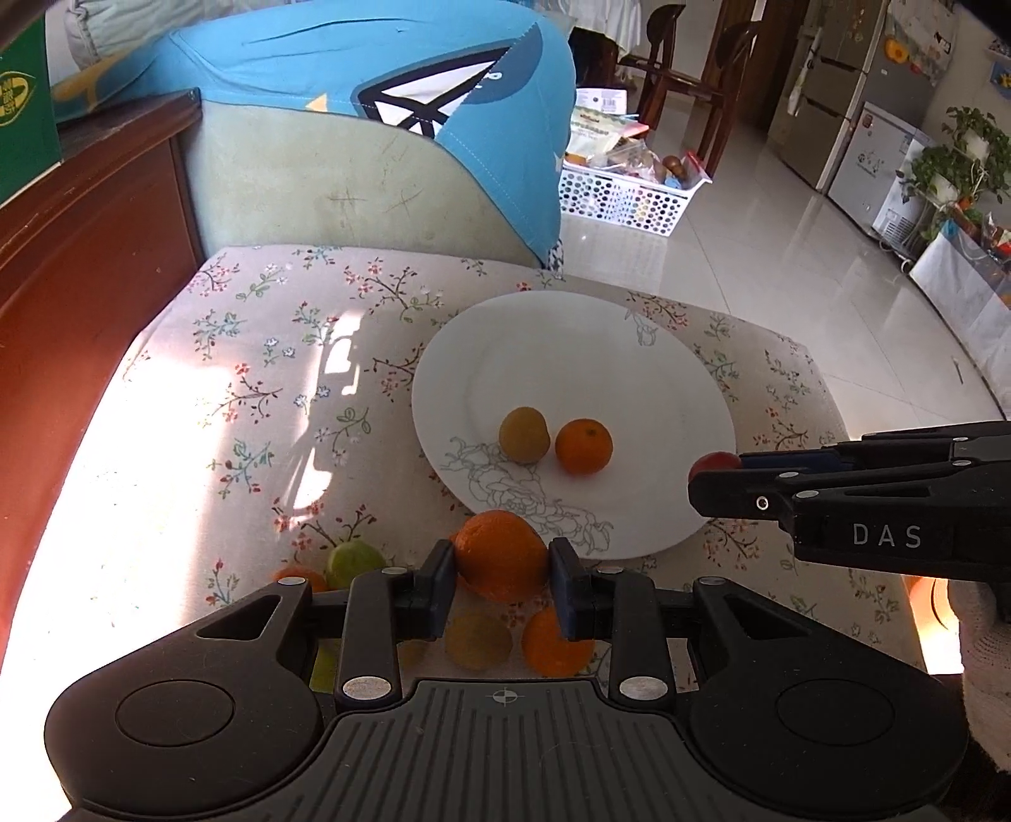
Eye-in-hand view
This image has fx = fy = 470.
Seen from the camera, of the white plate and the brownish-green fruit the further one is the white plate.
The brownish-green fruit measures 2.7 centimeters across.
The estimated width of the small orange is 3.1 centimeters.
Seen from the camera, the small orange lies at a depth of 24.8 centimeters.
